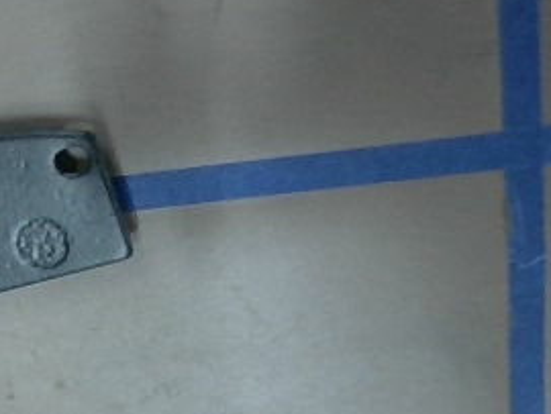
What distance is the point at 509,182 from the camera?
0.815 feet

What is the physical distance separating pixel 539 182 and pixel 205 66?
9.2 centimetres

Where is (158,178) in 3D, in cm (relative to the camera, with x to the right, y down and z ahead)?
(-3.1, -0.7, 24.8)

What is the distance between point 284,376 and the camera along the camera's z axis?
0.872ft

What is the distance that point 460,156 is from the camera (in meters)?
0.25

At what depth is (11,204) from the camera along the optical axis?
0.788 feet

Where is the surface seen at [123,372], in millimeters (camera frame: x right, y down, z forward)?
(-43, 47, 266)

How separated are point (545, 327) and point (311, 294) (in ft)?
0.21

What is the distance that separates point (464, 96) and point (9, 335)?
0.457ft

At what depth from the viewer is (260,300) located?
259mm

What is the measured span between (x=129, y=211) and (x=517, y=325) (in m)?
0.11

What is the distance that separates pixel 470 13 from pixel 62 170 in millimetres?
108

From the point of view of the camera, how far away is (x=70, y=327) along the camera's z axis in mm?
262

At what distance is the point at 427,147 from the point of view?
245mm

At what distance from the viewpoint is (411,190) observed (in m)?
0.25

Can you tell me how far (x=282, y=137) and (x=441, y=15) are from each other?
49 millimetres

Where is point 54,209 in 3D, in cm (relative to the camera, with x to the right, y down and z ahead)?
(-5.6, 0.1, 24.1)

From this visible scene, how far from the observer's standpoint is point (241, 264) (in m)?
0.26
